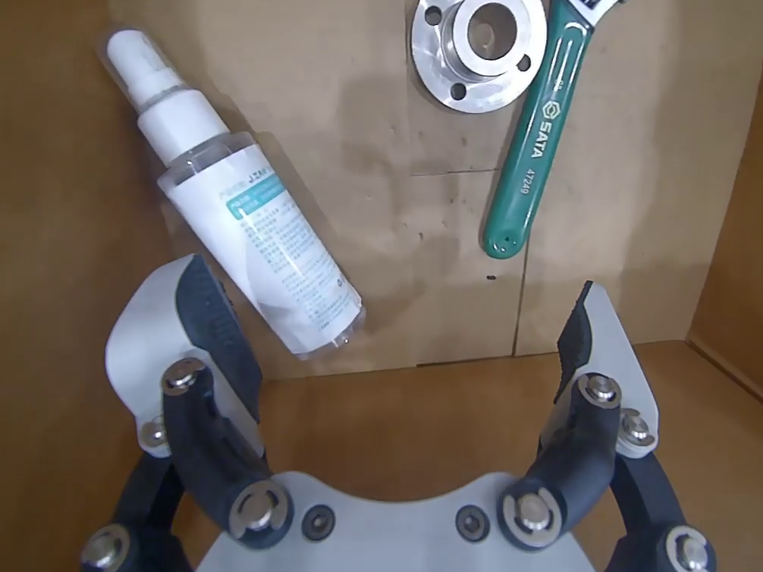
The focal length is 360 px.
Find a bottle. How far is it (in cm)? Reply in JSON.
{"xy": [218, 179], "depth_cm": 11.8}
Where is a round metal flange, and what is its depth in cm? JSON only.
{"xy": [478, 34], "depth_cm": 14.3}
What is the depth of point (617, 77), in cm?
15.8
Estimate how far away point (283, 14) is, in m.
0.139
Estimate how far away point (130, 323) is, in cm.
9.1
